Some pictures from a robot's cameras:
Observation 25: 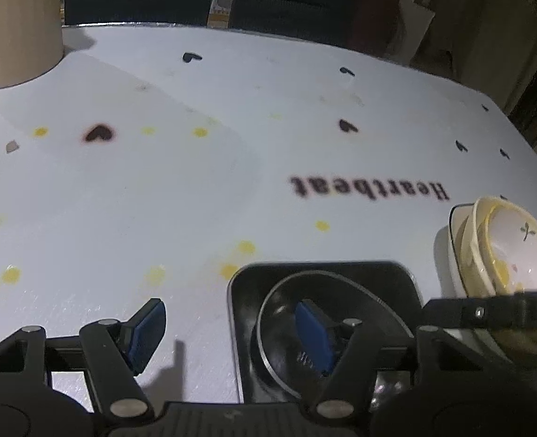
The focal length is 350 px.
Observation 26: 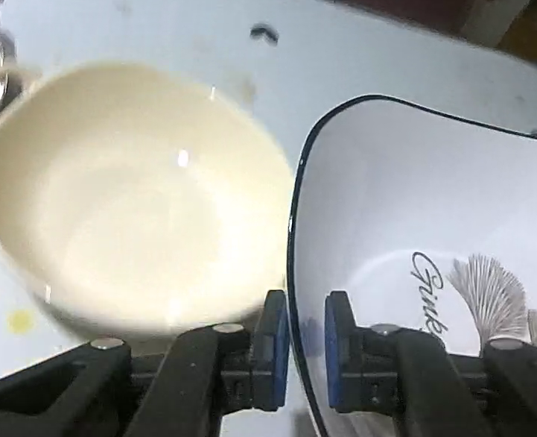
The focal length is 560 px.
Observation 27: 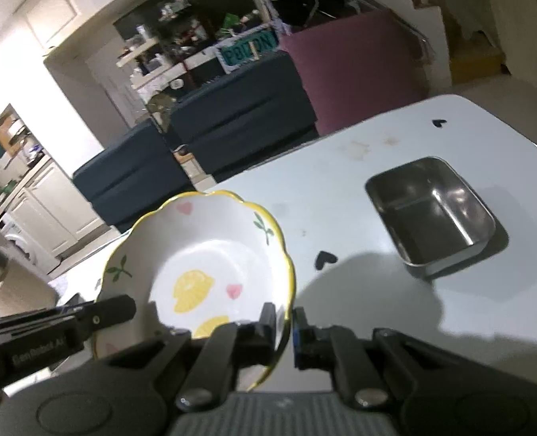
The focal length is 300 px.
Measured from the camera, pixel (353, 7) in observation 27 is 142 cm away.
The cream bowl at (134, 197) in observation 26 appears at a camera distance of 35 cm.
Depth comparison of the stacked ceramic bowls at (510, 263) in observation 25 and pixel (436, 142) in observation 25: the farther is pixel (436, 142) in observation 25.
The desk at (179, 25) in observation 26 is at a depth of 47 cm.
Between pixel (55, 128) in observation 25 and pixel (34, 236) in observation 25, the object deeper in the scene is pixel (55, 128) in observation 25.
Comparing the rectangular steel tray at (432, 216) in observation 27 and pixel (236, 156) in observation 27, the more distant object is pixel (236, 156) in observation 27.
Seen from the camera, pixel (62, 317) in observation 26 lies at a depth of 29 cm.
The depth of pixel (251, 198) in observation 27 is 46 cm.
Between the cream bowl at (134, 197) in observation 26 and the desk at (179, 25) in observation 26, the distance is 20 cm.
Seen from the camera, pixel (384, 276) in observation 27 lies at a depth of 28 cm.
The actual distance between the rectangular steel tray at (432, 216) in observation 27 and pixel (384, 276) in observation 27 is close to 9 cm.
